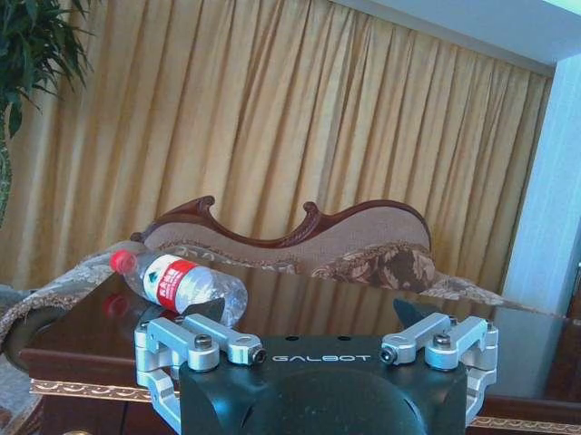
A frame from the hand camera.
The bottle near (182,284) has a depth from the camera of 1.4 ft.
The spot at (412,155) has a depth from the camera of 8.9 ft.
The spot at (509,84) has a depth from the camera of 9.4 ft.
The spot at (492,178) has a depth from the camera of 9.5 ft.
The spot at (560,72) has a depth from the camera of 7.9 ft.
